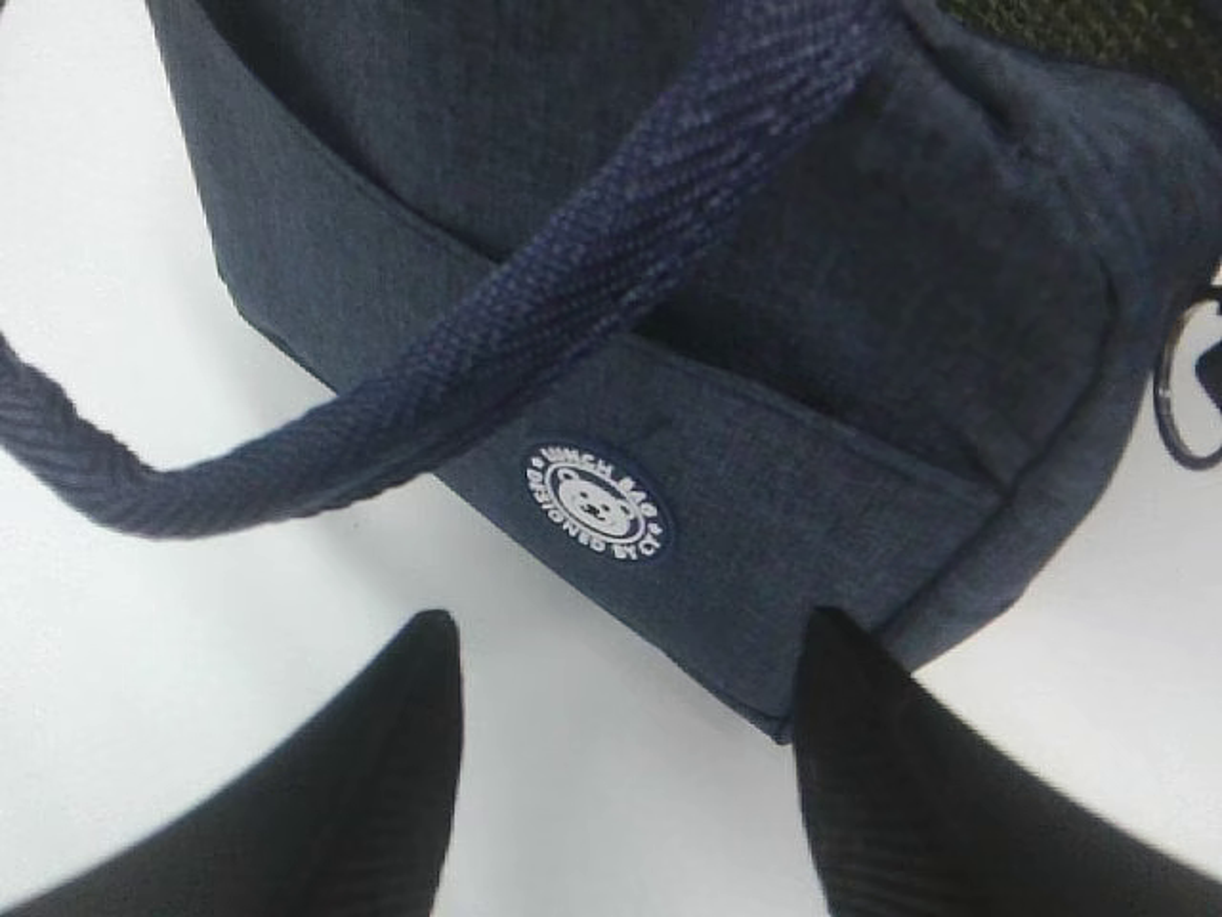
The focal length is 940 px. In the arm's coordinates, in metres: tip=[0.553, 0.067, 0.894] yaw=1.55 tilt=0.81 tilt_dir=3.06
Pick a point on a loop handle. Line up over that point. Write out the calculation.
Loop handle: pixel (476, 325)
Where the gripper would land: (592, 771)
Gap right in the image ≈ -0.020 m
Gap up in the image ≈ 0.033 m
Image right, in the arm's axes = (cos(yaw), sin(yaw)) = (cos(1.55), sin(1.55)) = (0.021, 1.000)
Image up, in the arm's axes = (-sin(yaw), cos(yaw)) = (-1.000, 0.021)
Move = gap right · image right + gap up · image up = -0.020 · (0.021, 1.000) + 0.033 · (-1.000, 0.021) = (-0.033, -0.019) m
Goal = tip + move = (0.553, 0.067) + (-0.033, -0.019) = (0.520, 0.048) m
Length of the move = √((-0.033)² + (-0.019)²) = 0.038 m
Lined up before the move (within 0.02 m)? 0.038 ≥ 0.02, so no
